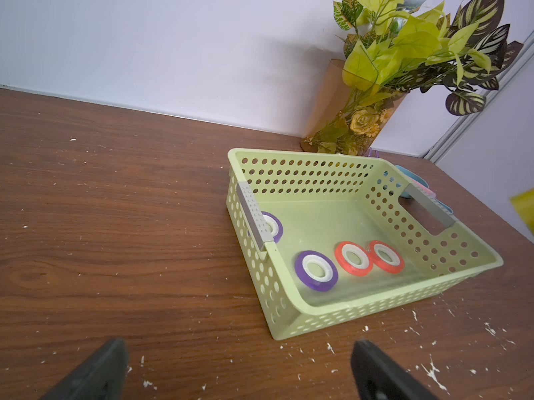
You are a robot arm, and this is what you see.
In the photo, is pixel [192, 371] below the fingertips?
yes
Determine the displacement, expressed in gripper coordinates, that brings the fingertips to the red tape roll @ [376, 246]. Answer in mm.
214 to the right, then 110 down, then 233 forward
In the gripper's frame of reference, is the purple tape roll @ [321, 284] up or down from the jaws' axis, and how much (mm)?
104 down
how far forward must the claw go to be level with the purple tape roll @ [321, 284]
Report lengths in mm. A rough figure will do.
147
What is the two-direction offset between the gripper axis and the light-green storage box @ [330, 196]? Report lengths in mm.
165 to the right, then 68 down
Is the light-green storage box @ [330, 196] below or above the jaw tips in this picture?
above
